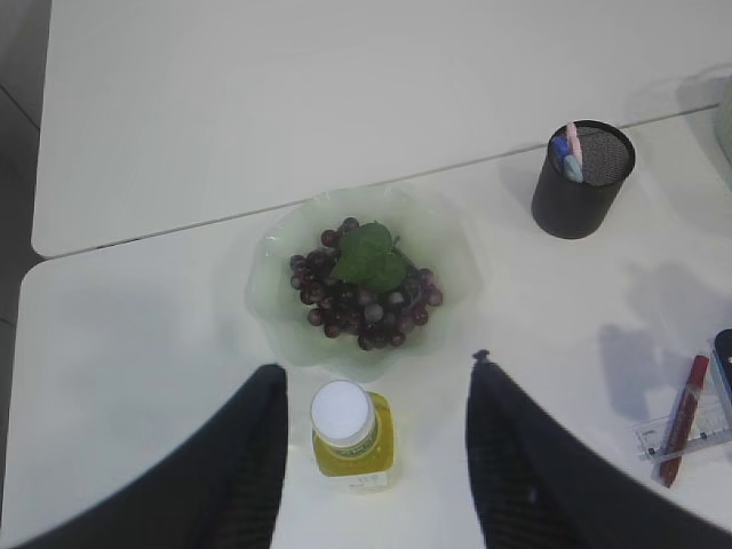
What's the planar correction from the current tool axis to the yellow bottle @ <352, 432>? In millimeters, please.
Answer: It's 12 mm to the left and 156 mm down in the gripper's frame.
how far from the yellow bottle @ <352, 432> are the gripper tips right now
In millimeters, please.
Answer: Around 245 mm, I'd say.
